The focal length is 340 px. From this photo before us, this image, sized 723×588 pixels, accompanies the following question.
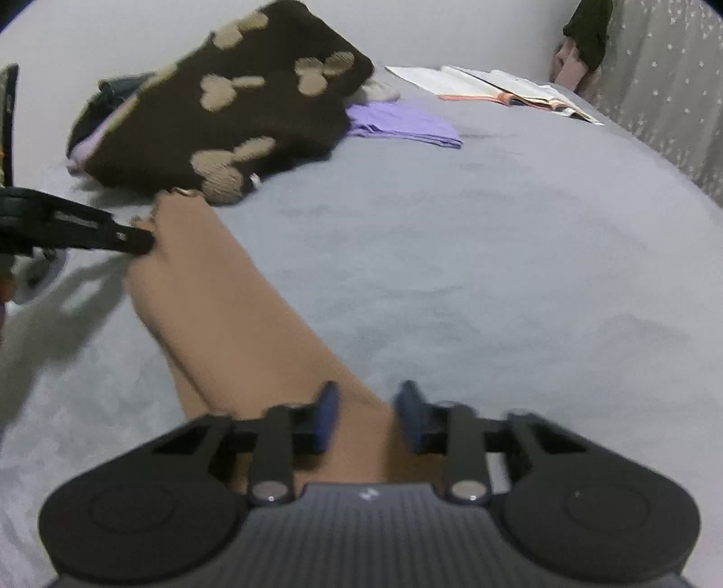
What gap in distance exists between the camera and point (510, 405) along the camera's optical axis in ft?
0.589

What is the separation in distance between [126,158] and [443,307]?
33.7cm

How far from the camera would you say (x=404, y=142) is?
40.4 centimetres

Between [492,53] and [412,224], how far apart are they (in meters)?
1.862

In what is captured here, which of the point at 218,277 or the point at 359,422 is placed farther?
the point at 218,277

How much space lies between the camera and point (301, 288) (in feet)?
0.718

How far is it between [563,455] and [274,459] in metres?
0.064

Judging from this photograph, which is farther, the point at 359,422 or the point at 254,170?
the point at 254,170

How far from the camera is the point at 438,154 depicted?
0.394 meters

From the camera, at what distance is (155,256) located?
0.204 meters

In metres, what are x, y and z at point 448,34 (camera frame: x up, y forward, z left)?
(1.402, 1.226, -0.403)

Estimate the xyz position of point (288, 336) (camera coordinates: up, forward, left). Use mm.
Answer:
(-12, 174, 42)

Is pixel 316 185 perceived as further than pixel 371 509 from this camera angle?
Yes

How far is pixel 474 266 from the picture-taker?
0.254 m

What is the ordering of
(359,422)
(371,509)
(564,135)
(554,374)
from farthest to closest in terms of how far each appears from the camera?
1. (564,135)
2. (554,374)
3. (359,422)
4. (371,509)

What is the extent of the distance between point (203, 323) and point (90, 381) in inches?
3.51

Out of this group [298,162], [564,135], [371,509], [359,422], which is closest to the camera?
[371,509]

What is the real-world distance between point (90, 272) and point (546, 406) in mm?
352

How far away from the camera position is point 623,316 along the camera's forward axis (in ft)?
0.799

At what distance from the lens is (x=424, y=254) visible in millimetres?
256

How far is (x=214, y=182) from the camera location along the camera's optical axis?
0.267 metres

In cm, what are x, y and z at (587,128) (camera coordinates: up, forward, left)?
(58.0, 77.6, -69.2)

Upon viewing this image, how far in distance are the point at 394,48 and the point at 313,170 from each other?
4.710 feet
